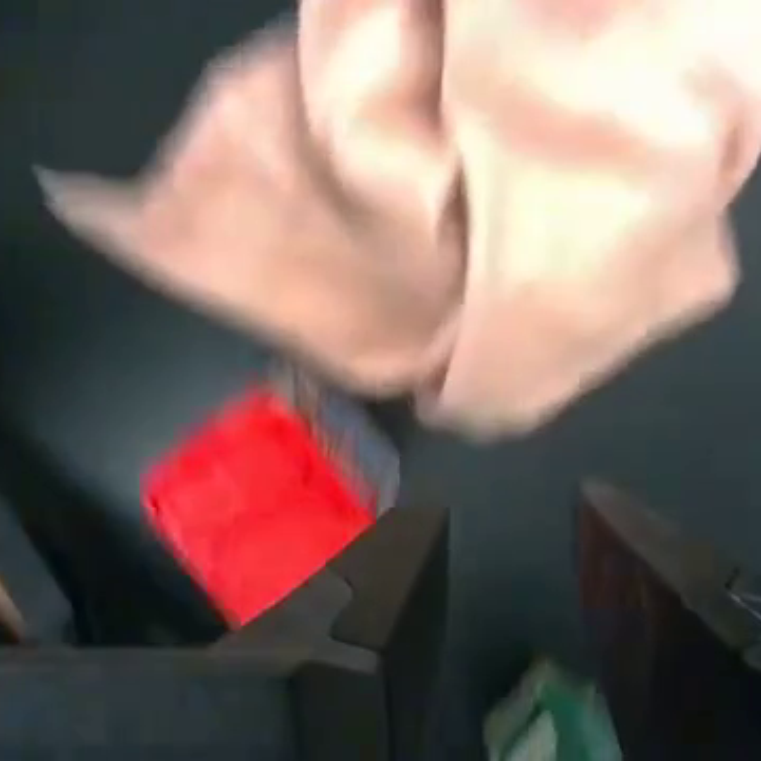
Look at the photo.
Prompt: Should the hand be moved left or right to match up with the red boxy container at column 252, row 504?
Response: left

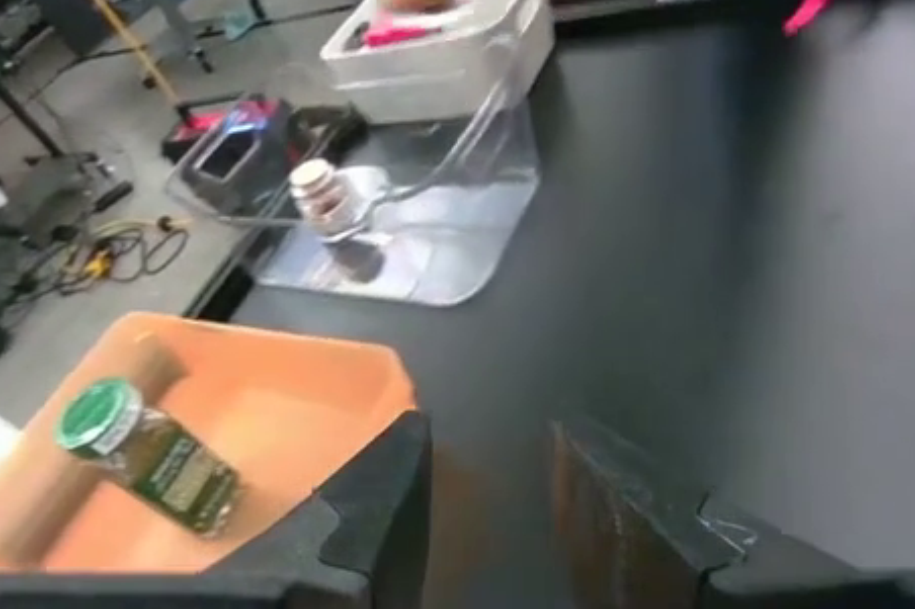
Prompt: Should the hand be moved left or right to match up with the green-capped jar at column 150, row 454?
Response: left

